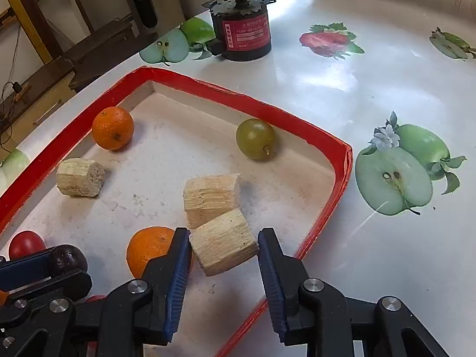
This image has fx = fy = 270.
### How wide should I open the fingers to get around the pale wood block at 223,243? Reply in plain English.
My estimate is 25 mm.

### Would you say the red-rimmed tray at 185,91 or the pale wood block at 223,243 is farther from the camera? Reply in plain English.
The farther one is the red-rimmed tray.

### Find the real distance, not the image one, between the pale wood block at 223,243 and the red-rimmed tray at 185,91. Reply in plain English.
Best guess: 146 mm.

